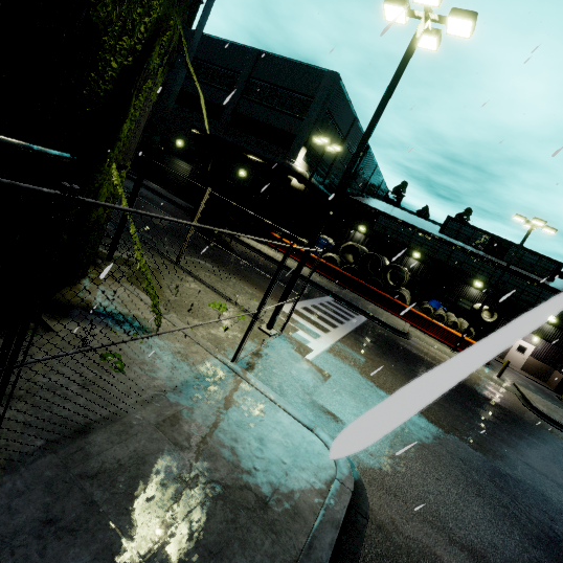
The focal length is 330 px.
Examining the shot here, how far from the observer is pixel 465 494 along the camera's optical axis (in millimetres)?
7667

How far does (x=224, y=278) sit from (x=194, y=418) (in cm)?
897

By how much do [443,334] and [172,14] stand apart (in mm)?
24594

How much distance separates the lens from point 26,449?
3.71 metres

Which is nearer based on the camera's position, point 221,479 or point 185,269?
point 221,479

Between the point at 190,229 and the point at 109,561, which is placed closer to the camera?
the point at 109,561

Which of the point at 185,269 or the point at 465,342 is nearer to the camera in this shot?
the point at 185,269

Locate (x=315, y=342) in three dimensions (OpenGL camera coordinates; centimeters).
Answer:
(123, -223, -1233)

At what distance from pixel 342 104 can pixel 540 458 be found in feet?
95.0

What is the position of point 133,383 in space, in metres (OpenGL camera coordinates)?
(-2.41, -1.65, -5.46)

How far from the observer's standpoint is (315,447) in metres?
6.20

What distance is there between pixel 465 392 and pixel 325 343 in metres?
7.81

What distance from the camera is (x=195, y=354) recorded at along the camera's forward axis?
717 cm

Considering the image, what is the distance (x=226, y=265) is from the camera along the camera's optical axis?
16.8 meters

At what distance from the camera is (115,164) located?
21.8 ft

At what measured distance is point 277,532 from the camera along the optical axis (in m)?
4.27

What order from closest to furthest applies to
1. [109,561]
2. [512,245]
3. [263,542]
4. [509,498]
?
[109,561], [263,542], [509,498], [512,245]

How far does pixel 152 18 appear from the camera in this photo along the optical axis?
5.17 metres

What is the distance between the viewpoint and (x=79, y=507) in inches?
136

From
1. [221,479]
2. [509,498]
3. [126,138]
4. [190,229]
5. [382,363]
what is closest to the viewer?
[221,479]

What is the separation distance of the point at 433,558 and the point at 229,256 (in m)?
15.6

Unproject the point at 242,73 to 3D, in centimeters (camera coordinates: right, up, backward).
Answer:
(-359, 1887, -2972)

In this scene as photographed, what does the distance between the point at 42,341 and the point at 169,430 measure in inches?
99.8
